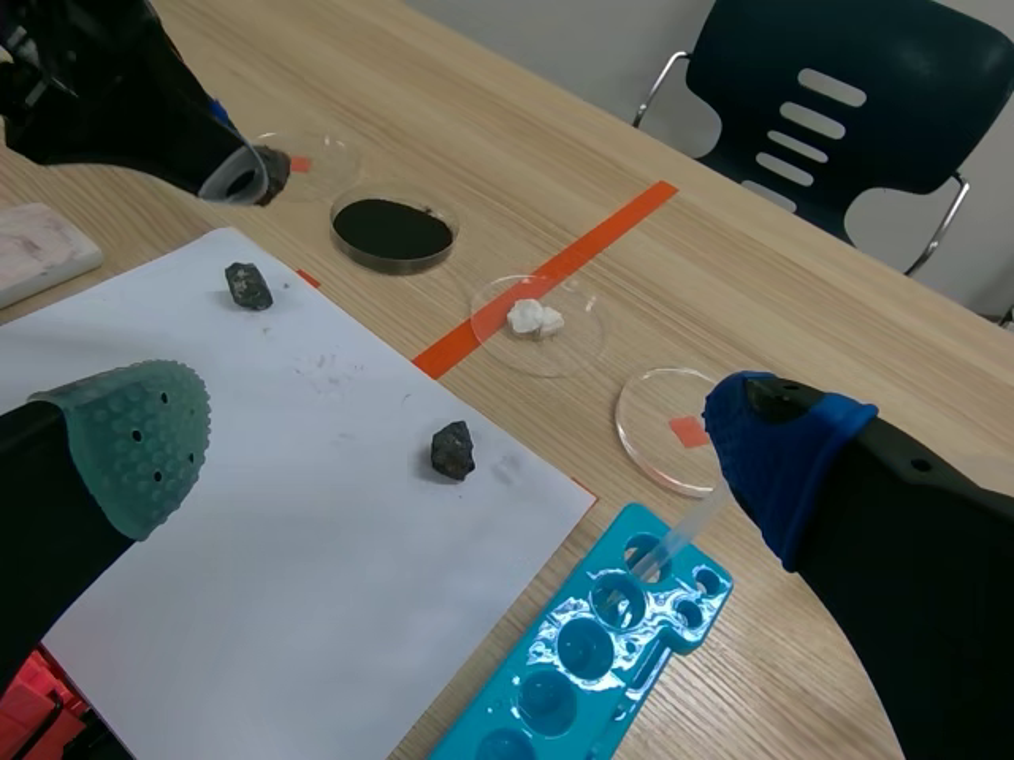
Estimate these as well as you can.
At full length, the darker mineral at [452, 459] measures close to 0.029 m.
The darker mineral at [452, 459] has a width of 0.020 m.
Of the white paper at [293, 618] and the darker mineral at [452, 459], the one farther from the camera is the darker mineral.
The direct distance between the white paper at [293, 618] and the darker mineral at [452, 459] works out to 0.102 m.
